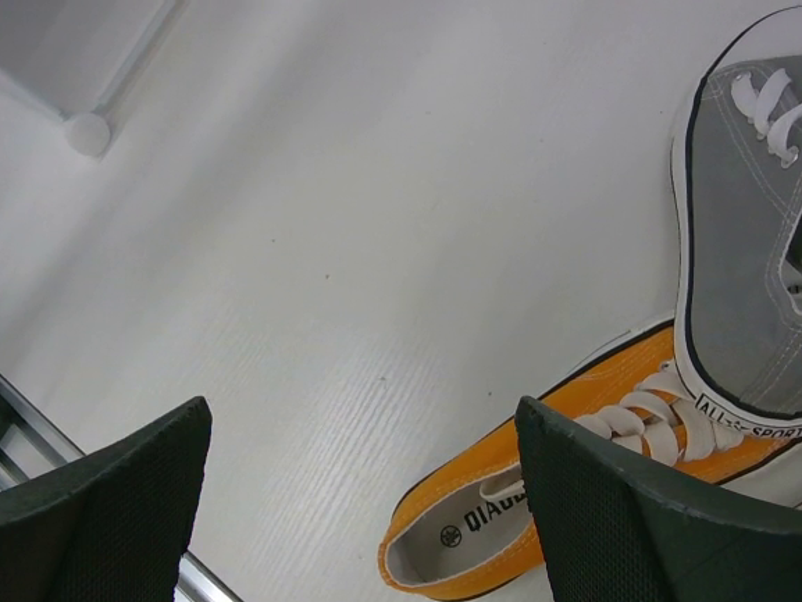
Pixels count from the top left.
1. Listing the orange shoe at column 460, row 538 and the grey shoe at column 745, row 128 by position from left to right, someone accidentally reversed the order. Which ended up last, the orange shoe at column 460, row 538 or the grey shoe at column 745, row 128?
the orange shoe
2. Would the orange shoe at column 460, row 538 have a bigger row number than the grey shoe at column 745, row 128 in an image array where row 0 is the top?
yes
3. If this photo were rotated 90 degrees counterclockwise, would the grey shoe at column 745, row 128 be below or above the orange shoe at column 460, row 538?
above
